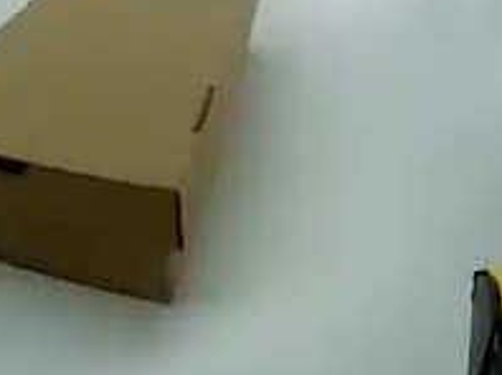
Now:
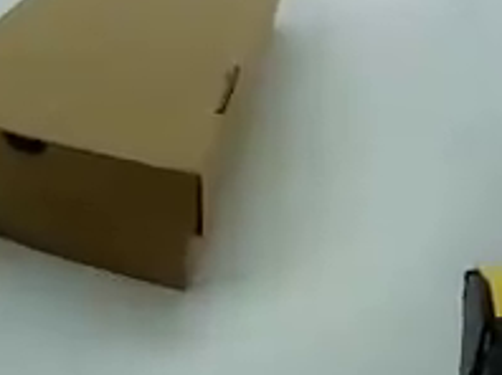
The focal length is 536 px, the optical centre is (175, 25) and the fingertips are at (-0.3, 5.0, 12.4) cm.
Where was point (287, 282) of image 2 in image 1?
[269, 294]
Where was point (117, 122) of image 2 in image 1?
[97, 143]
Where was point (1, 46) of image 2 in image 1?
out of view
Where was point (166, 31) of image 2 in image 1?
[142, 54]
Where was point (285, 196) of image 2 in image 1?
[263, 211]
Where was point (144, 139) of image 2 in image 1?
[123, 158]
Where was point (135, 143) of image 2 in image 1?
[115, 162]
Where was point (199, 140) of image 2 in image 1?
[176, 158]
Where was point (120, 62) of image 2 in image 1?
[98, 84]
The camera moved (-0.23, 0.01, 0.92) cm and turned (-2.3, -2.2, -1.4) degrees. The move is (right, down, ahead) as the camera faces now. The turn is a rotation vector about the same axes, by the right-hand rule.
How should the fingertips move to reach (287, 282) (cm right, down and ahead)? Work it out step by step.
Same point in image 1: (269, 294)
Lens distortion: too large to triangulate
Estimated depth ~ 25.3 cm
Right of the camera ~ 5.9 cm
Down from the camera ~ 13.4 cm
Offset = (right, down, depth) - fingertips = (5.9, 13.4, 25.3) - (-0.3, 5.0, 12.4) = (6.2, 8.4, 12.9) cm
Between the fingers? no
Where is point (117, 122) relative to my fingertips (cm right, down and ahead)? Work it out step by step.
Same point in image 1: (97, 143)
Lens distortion: small
With the camera's turn undone = (97, 143) rotated by (2.3, 2.2, 1.4) degrees = (116, 118)
Shift in y = 118 - 122 = -4 px, too small to triangulate
Estimated depth ~ 23.4 cm
Right of the camera = (x - centre x) * depth / focal length = (117 - 175) * 23.4 / 536 = -2.5 cm
Down from the camera = (y - centre y) * depth / focal length = (122 - 25) * 23.4 / 536 = 4.2 cm
Offset = (right, down, depth) - fingertips = (-2.5, 4.2, 23.4) - (-0.3, 5.0, 12.4) = (-2.2, -0.8, 11.0) cm
Between the fingers? no
